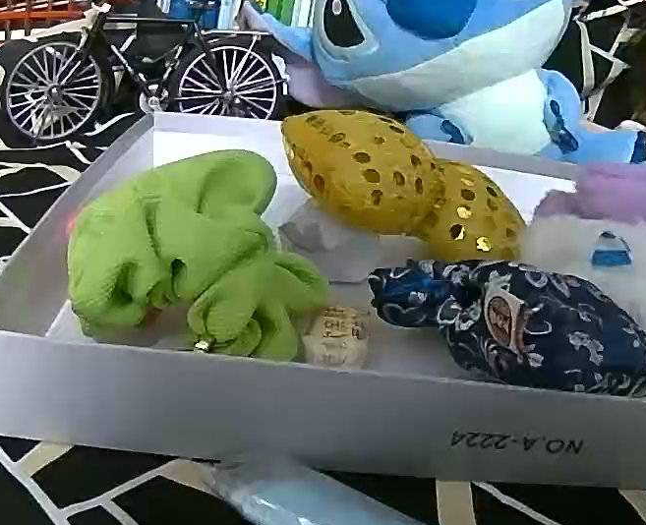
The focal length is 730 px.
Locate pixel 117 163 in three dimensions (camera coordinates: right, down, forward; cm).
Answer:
(-9.3, -4.6, 32.1)

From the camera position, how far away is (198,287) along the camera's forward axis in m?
0.201

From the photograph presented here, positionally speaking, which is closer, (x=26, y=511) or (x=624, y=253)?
(x=26, y=511)

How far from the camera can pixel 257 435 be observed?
187 millimetres

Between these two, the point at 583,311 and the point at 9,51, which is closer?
the point at 583,311

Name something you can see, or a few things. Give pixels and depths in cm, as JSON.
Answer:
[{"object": "gold sequin pouch", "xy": [386, 179], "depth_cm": 26.1}, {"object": "model bicycle", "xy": [143, 62], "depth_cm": 44.5}, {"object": "green cloth", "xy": [180, 259], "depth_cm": 19.8}, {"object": "navy pouch", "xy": [536, 324], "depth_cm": 18.3}, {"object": "white-purple plush", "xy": [644, 240], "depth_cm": 23.1}, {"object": "shallow white box", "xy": [349, 437], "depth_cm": 18.6}]

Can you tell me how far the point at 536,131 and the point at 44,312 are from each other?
27.3 centimetres

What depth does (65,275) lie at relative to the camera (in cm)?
25.5

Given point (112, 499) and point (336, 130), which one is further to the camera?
point (336, 130)

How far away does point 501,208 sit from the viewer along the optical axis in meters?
0.288

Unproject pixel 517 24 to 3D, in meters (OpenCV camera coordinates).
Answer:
(0.097, -0.128, 0.363)

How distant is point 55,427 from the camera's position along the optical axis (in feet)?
0.615

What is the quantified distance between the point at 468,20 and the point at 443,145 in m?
0.068

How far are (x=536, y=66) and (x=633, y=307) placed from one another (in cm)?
20.8

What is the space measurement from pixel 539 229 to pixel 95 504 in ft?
0.579

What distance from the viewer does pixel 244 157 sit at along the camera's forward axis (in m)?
0.241

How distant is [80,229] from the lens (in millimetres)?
223

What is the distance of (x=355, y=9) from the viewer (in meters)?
0.371
